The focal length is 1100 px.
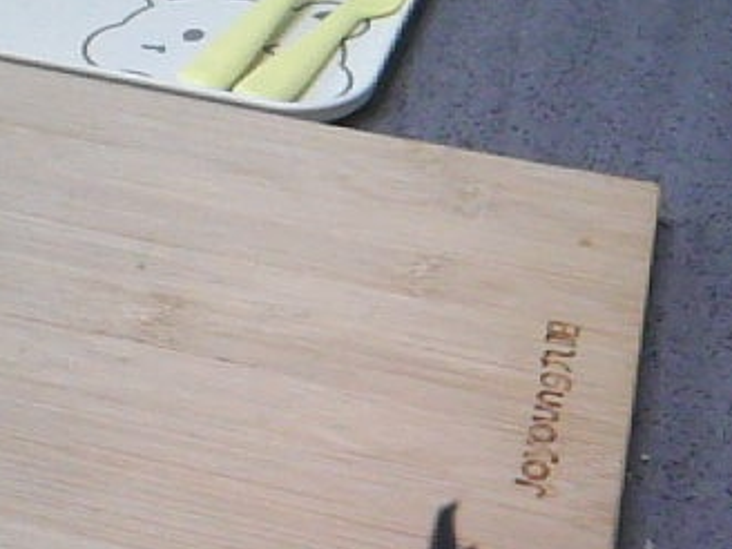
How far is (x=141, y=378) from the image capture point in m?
0.32

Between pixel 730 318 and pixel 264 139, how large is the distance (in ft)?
0.59

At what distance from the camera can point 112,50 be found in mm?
479

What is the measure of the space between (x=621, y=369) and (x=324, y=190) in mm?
125

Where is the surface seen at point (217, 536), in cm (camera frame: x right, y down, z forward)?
(-3.8, 6.7, 27.7)

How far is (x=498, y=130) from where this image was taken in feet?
1.48

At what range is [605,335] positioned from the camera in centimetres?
33.8

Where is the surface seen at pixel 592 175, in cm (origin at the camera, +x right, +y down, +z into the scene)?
(8.3, -3.6, 40.3)

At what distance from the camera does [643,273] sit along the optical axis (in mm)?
361

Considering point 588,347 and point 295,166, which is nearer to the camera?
point 588,347

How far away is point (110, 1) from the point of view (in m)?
0.51

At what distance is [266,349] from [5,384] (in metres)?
0.07

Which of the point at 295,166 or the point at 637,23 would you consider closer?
the point at 295,166

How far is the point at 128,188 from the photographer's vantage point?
15.26 inches

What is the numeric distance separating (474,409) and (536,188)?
0.368 ft

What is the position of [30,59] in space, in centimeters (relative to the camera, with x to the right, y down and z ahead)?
(-13.3, -8.5, 45.0)

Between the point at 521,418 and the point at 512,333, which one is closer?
the point at 521,418

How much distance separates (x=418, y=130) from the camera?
0.45 meters

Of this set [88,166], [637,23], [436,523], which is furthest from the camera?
[637,23]

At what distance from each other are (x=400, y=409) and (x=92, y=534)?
0.09 m

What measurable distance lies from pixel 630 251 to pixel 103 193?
18.1 cm

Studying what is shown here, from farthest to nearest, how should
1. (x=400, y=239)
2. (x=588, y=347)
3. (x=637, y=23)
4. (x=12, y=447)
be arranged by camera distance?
(x=637, y=23)
(x=400, y=239)
(x=588, y=347)
(x=12, y=447)

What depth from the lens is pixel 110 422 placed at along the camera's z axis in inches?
12.03
